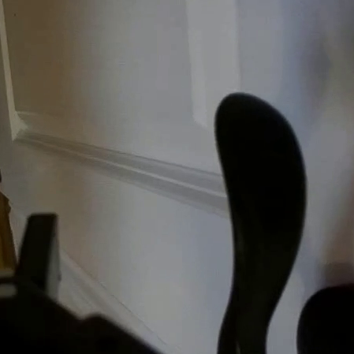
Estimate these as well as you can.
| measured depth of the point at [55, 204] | 27 inches |
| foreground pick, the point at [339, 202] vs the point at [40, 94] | the point at [339, 202] |
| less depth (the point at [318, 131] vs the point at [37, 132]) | the point at [318, 131] |
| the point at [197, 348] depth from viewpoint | 15 inches |
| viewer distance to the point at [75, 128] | 22 inches |
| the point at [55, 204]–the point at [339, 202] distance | 20 inches |
